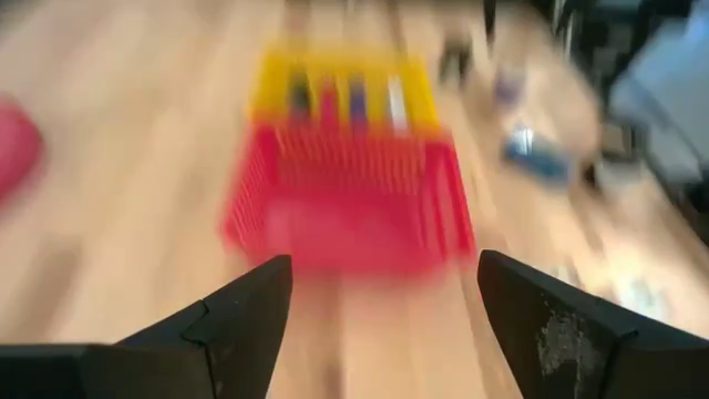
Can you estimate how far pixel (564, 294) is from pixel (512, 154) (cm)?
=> About 30.9 centimeters.
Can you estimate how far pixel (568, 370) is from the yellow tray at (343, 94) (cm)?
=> About 33.8 centimeters.
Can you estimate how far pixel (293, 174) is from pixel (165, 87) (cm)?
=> About 19.3 centimeters.
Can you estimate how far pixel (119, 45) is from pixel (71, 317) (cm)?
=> About 33.3 centimeters.
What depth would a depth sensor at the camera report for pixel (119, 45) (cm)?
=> About 41.3 centimeters.
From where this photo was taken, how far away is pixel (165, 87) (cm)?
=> About 37.5 centimeters.
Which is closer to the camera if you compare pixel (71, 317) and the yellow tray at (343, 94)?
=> Pixel (71, 317).
